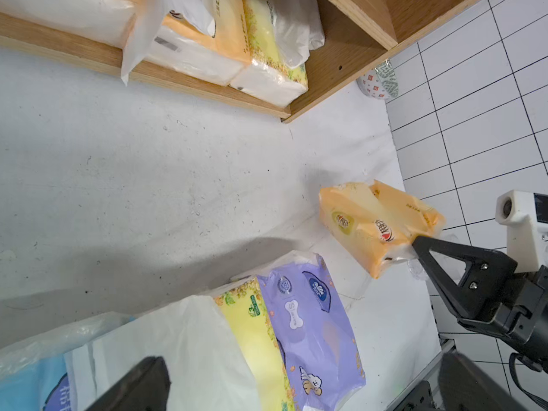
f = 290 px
Question: What's the pale orange tissue pack located at column 374, row 217's width? In centimeters, please.
Answer: Probably around 10.2 centimetres.

Question: Give the depth of the pale orange tissue pack located at column 374, row 217 relative to the camera. In centimeters, please.
Answer: I'd estimate 30.4 centimetres.

